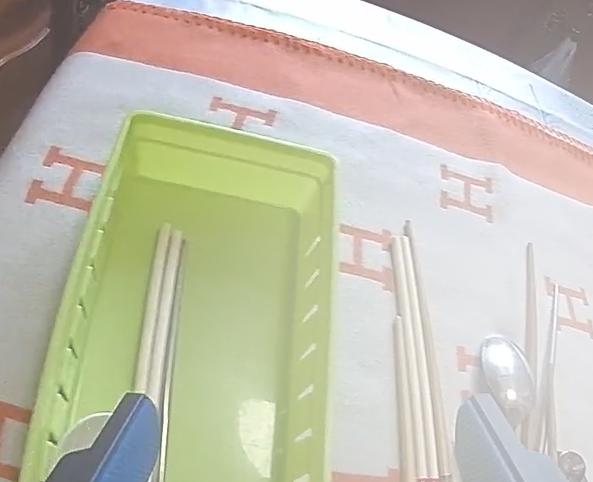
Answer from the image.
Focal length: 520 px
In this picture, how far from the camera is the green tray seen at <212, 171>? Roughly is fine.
11 in
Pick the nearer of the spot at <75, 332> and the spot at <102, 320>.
the spot at <75, 332>
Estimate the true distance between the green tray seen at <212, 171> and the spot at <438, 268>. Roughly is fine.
6 in
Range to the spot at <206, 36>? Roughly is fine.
15 in
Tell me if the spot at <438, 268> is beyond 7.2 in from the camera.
yes
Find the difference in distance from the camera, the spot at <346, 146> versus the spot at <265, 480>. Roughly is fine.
6 in
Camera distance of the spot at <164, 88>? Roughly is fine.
13 in
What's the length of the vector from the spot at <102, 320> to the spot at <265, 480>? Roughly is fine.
4 in
